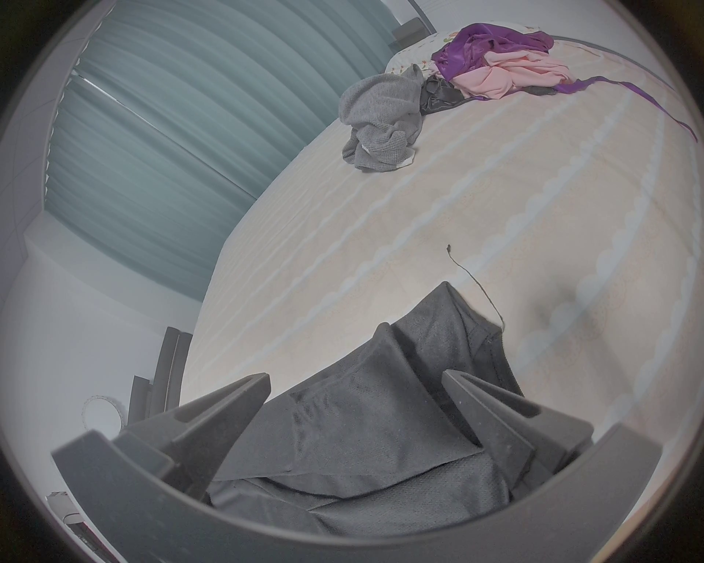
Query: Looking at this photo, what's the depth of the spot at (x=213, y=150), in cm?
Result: about 101 cm
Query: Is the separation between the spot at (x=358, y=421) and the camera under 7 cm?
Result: no
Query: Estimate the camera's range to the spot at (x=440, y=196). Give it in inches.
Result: about 7 in
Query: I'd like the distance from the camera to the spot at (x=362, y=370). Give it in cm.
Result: about 15 cm
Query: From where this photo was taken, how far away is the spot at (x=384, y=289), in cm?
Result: about 19 cm
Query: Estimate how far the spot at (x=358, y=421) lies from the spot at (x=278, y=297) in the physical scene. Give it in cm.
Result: about 24 cm
